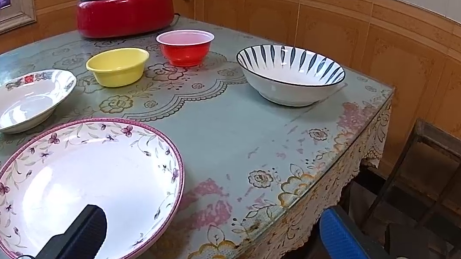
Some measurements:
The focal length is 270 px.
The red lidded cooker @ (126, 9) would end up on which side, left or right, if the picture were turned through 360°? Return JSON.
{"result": "left"}
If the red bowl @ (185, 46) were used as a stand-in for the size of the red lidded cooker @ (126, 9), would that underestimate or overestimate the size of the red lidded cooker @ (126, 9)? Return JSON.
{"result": "underestimate"}
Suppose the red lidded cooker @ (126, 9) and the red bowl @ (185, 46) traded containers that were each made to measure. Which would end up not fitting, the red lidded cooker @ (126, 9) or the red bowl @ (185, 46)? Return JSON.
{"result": "the red lidded cooker"}
